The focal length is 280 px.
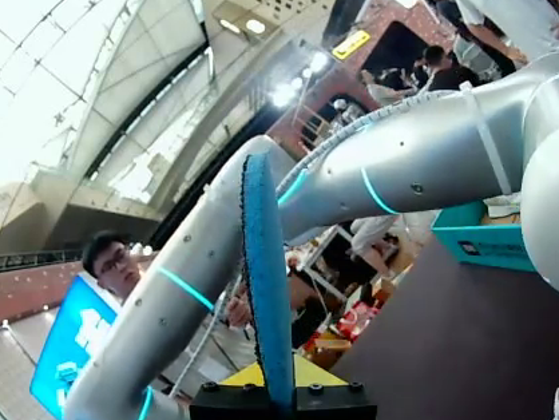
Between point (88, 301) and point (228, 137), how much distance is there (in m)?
6.487

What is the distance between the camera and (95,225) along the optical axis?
534.4cm

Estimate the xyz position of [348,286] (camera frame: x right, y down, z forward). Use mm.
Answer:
(706, 774, 2739)

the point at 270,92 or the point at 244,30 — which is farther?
the point at 270,92

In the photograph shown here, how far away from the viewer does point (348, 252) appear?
268.5 centimetres

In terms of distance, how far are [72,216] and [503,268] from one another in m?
6.294

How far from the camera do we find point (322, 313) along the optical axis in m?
2.437

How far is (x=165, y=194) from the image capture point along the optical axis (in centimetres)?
675.2

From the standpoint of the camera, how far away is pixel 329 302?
2.580 meters

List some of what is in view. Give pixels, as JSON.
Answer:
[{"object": "insole", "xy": [265, 272]}]

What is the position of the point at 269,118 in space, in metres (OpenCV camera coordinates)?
(-0.253, -2.317, 6.842)

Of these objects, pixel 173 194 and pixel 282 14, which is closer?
pixel 282 14

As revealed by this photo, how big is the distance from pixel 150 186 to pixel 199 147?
1.574 metres

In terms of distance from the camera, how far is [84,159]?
4.609 metres

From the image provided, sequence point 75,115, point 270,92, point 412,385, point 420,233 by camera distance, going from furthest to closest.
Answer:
1. point 270,92
2. point 75,115
3. point 420,233
4. point 412,385

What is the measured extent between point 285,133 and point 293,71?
1566 millimetres

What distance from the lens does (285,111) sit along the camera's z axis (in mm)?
6655

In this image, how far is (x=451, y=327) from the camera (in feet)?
1.735
